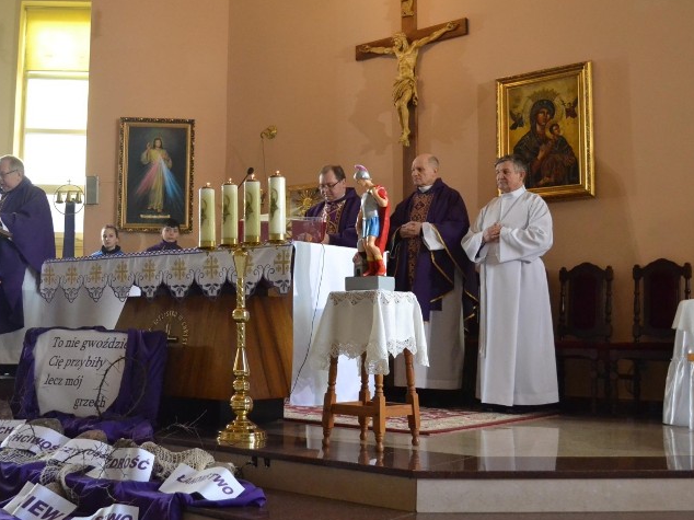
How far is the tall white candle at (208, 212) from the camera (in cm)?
439.8
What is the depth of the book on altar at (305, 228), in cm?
524.6
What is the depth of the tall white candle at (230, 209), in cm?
431.6
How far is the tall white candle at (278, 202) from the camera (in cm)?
431.6
